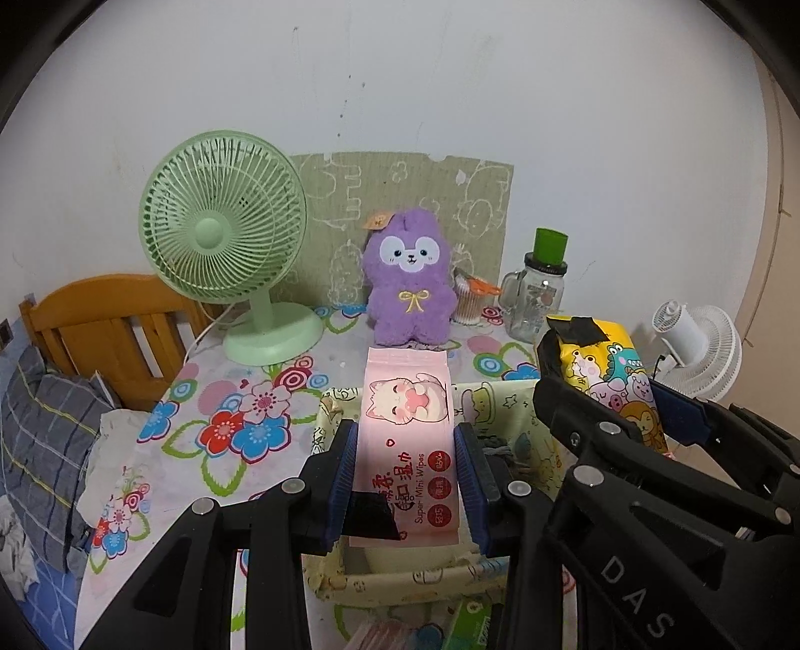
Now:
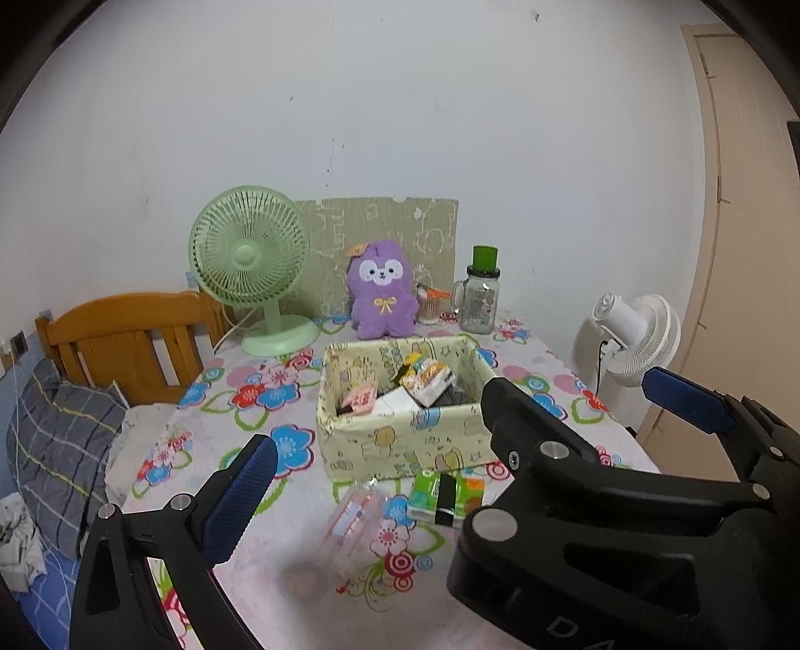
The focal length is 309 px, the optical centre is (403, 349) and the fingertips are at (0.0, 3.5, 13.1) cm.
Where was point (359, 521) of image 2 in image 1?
out of view
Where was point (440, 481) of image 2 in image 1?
[490, 620]
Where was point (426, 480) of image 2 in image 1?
[471, 619]
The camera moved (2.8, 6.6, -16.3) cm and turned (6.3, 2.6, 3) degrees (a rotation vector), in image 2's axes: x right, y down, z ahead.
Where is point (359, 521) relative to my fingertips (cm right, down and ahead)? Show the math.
Same point in image 1: out of view, so can't triangulate
Depth ~ 25.4 cm
Right of the camera ~ -4.1 cm
Down from the camera ~ 16.1 cm
Offset = (right, down, depth) - fingertips = (-4.1, 16.1, 25.4) - (0.0, 3.5, 13.1) = (-4.1, 12.6, 12.3) cm
Between the fingers? no
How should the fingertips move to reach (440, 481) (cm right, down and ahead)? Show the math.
Same point in image 1: (490, 620)
Lens distortion: too large to triangulate
Depth ~ 29.2 cm
Right of the camera ~ 3.8 cm
Down from the camera ~ 13.4 cm
Offset = (right, down, depth) - fingertips = (3.8, 13.4, 29.2) - (0.0, 3.5, 13.1) = (3.8, 9.9, 16.1) cm
Between the fingers? no
